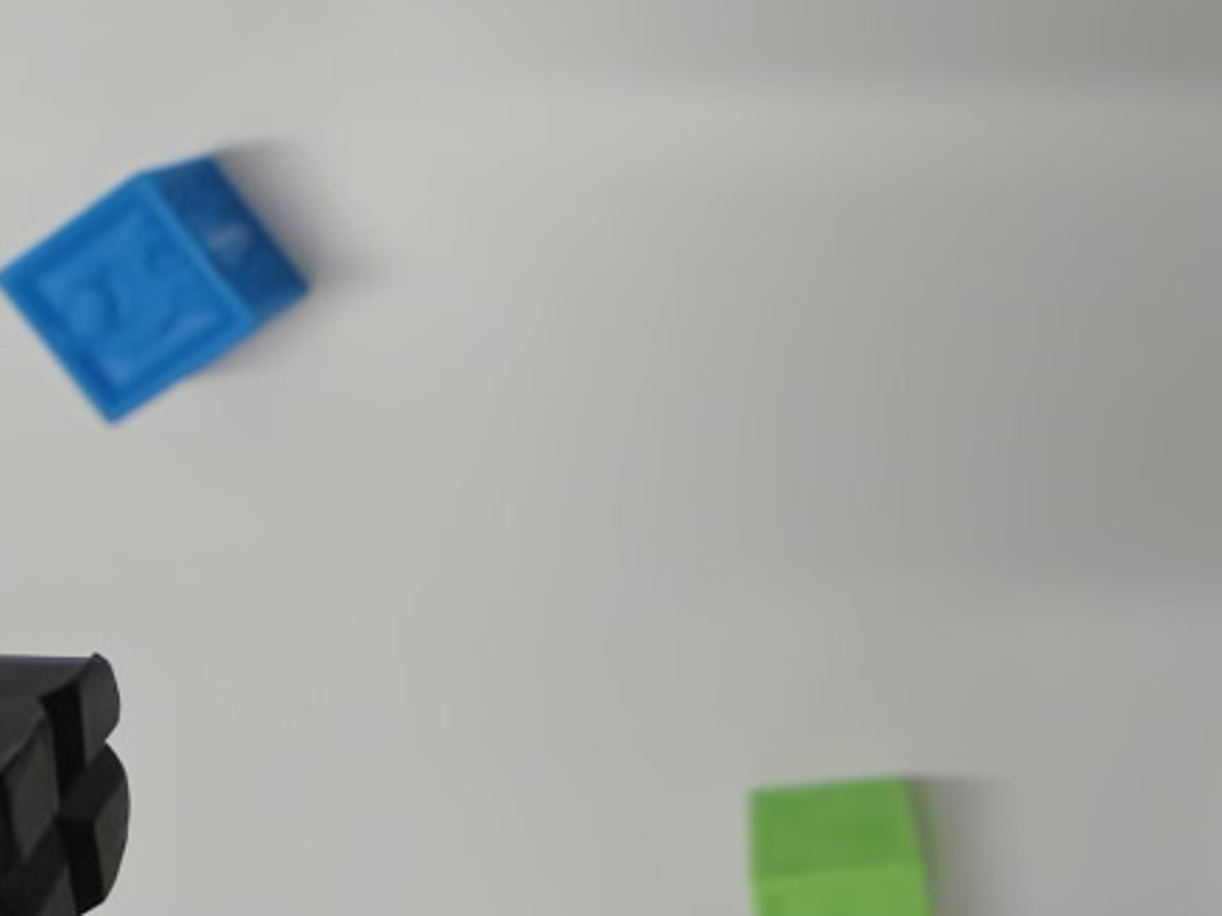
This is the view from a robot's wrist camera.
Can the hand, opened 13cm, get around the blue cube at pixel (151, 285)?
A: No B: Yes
B
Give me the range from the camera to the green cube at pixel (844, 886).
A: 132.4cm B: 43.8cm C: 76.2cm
B
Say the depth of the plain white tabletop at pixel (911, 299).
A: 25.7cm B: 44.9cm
B
